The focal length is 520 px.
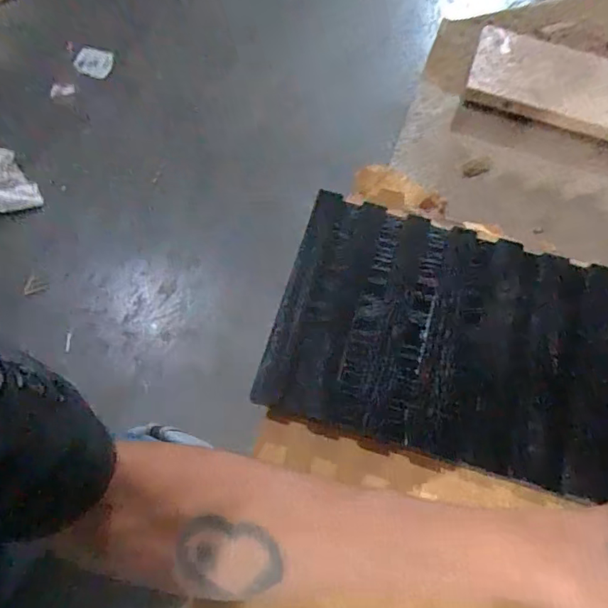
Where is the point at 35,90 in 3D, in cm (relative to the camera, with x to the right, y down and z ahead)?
(-49.3, -39.1, 94.8)

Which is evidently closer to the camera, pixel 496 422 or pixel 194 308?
pixel 496 422

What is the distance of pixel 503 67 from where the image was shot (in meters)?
0.55

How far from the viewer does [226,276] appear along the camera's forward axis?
839 millimetres

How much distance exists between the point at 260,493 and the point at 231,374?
499 millimetres

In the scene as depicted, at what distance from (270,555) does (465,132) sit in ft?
1.46

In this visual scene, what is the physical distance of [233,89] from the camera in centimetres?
100.0

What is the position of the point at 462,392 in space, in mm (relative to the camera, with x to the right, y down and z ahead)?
(112, 63, 367)

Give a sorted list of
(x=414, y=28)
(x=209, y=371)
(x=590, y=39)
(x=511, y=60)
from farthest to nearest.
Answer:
(x=414, y=28), (x=209, y=371), (x=590, y=39), (x=511, y=60)

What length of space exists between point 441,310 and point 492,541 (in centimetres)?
18.3

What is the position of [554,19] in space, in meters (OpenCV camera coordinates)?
(0.293, -0.333, 0.606)

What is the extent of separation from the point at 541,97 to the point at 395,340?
33.8 centimetres

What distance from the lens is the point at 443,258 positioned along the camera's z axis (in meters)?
0.41

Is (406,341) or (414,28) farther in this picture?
(414,28)

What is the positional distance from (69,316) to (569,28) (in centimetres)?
78.0

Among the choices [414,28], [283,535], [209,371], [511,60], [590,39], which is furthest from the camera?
[414,28]

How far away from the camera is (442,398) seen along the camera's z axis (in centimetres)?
36.6

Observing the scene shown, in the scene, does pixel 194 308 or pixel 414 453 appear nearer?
pixel 414 453

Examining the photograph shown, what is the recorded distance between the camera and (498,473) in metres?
0.35

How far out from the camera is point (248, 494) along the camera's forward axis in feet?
0.93

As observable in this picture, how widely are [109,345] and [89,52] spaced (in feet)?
1.72

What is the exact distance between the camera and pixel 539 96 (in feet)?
1.76

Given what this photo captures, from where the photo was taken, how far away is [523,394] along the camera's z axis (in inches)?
14.47
